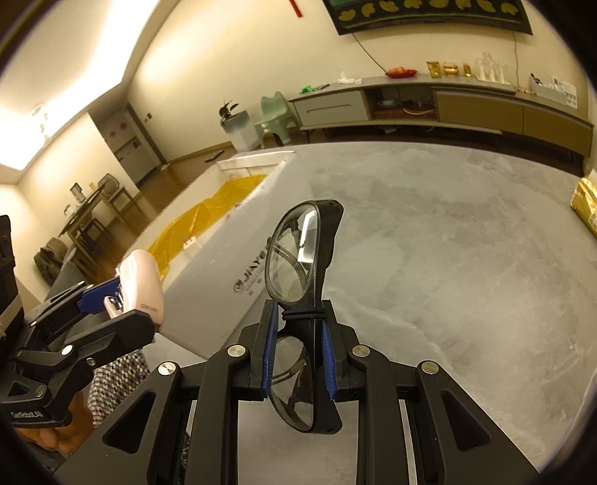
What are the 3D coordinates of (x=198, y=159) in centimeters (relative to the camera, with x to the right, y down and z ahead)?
(-159.0, -144.4, 336.0)

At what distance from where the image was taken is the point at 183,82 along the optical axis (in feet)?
7.751

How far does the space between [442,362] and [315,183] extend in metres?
0.402

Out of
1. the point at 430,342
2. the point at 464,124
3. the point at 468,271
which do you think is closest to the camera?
the point at 430,342

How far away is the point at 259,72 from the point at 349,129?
43.53 inches

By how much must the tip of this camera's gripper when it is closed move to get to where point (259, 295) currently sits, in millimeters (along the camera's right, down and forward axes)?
(-49, 28, 175)

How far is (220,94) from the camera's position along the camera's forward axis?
228.1 centimetres

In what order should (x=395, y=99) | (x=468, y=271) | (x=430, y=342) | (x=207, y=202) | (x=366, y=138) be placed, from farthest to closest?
1. (x=366, y=138)
2. (x=395, y=99)
3. (x=207, y=202)
4. (x=468, y=271)
5. (x=430, y=342)

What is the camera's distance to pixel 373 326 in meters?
0.227

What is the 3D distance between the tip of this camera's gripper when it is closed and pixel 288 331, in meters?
0.028

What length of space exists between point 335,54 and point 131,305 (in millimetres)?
2025

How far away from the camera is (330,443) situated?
0.156m

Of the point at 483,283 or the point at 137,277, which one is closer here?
the point at 137,277

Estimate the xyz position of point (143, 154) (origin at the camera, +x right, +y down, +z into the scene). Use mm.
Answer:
(-3735, -2293, 4443)

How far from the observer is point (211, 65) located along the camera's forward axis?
194.3 cm

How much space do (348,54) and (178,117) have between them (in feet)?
10.120

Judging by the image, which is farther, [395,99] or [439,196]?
[395,99]

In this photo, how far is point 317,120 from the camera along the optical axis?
1624 mm

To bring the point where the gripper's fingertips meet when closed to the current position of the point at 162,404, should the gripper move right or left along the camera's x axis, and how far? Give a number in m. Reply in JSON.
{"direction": "left", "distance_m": 0.035}

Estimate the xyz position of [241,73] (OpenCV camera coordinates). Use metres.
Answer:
(-0.574, -1.856, 1.895)

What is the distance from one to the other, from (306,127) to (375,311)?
1.854m

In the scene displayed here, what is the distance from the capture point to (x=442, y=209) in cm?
29.3

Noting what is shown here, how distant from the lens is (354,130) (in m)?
1.742

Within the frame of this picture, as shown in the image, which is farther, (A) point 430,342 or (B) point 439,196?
(B) point 439,196

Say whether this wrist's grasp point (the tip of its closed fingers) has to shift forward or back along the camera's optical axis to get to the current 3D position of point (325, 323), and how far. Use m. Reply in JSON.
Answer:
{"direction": "back", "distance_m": 0.038}

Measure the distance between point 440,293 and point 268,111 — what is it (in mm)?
2249

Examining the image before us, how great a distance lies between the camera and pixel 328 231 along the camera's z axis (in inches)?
4.42
